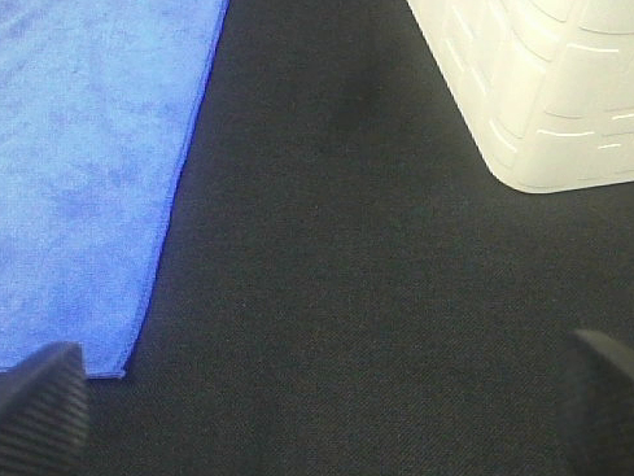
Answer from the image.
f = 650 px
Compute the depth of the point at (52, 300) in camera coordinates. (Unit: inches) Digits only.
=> 15.3
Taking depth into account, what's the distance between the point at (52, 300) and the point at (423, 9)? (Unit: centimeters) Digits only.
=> 35.6
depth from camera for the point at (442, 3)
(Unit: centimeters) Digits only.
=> 47.3
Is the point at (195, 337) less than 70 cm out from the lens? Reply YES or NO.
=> YES
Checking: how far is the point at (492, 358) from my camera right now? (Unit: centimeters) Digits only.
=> 37.6
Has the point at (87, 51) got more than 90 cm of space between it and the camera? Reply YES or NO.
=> NO
